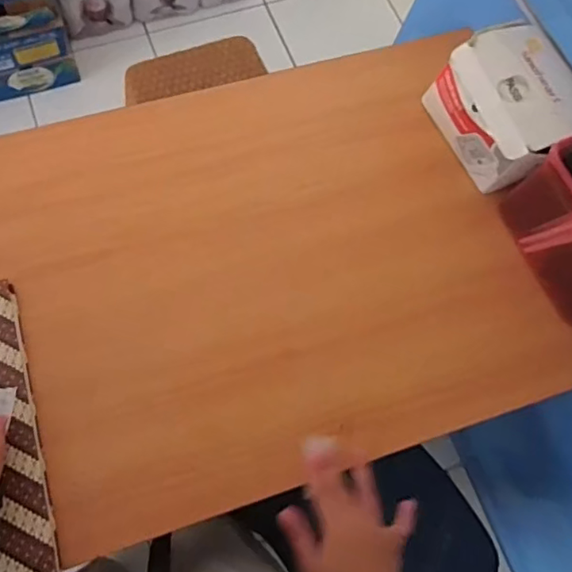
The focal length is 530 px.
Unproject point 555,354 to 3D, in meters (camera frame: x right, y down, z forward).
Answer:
(0.304, 0.072, 0.675)

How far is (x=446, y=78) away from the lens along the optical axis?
0.673 meters

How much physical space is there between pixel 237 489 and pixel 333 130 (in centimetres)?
45.3

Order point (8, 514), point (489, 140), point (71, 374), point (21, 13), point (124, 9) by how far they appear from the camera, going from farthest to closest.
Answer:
1. point (124, 9)
2. point (21, 13)
3. point (489, 140)
4. point (71, 374)
5. point (8, 514)

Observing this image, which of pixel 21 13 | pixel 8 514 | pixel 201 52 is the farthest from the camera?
pixel 21 13

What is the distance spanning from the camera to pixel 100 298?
0.611 m

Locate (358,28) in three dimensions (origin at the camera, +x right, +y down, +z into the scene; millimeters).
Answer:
(225, -830, 1666)

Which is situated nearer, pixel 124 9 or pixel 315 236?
pixel 315 236

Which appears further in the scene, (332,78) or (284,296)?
(332,78)

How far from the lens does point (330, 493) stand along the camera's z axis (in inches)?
22.85

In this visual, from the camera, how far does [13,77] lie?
1325 millimetres

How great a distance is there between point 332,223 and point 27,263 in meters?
0.370

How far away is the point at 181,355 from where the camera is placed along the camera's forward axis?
620mm

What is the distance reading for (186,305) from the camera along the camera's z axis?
2.062 ft

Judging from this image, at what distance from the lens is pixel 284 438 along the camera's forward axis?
1.999 feet

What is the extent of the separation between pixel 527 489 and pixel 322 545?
96.7 centimetres

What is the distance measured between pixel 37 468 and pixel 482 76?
2.128ft

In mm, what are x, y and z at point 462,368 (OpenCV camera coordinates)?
(190, 86, 640)

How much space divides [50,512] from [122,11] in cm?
142.1

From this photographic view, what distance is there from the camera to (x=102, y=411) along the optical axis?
588 mm

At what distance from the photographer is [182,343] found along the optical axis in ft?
2.044

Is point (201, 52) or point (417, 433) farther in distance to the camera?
point (201, 52)

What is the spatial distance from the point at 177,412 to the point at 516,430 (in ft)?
3.184
